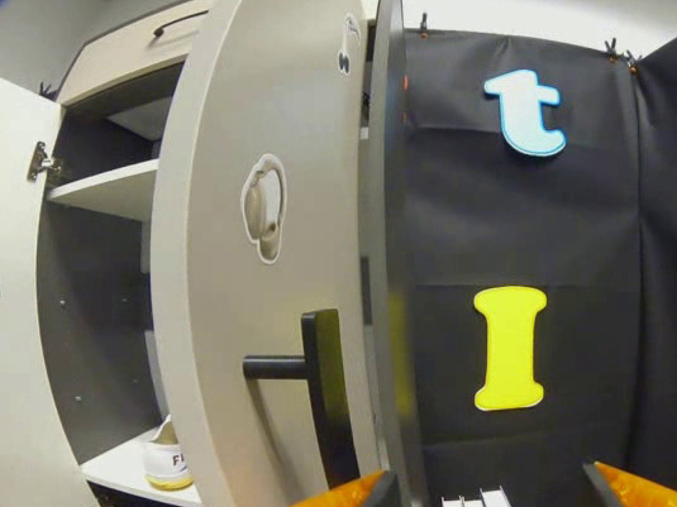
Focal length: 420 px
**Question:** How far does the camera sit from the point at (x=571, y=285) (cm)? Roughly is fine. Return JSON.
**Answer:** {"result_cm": 81}

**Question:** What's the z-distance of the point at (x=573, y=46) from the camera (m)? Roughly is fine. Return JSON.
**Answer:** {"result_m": 0.93}

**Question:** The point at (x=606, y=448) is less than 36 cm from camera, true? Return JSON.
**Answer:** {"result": false}

